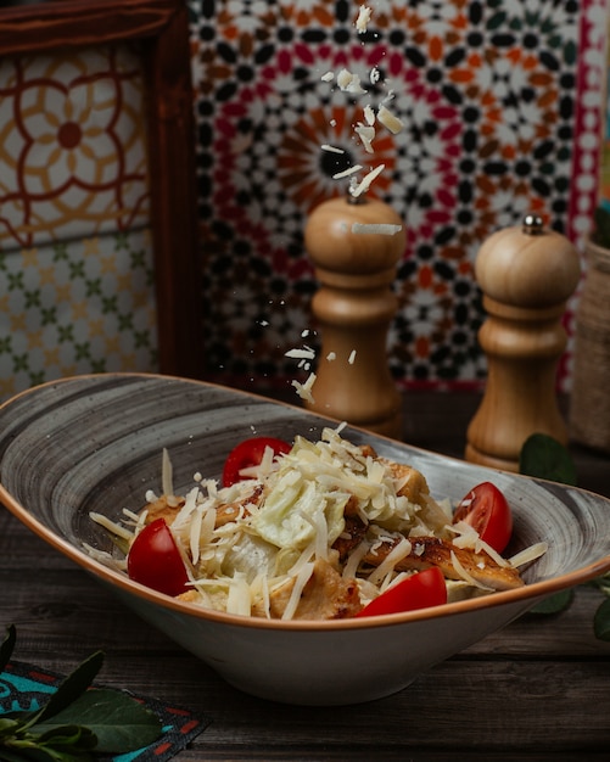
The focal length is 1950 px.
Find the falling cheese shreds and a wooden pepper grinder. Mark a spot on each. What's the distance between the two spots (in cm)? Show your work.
Falling cheese shreds: at (375, 229), depth ≈ 104.5 cm
Wooden pepper grinder: at (521, 339), depth ≈ 105.2 cm
Gap across the image ≈ 9.8 cm
Depth gap = 105.2 − 104.5 = 0.7 cm
Distance = √(gap across the image² + depth gap²) = √(9.8² + 0.7²) = 9.8 cm
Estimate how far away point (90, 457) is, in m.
0.92
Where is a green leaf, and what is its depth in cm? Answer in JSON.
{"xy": [110, 721], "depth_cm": 79.5}
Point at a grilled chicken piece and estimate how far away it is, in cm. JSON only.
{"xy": [445, 562], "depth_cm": 83.2}
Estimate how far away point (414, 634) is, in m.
0.77
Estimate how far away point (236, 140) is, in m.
1.22
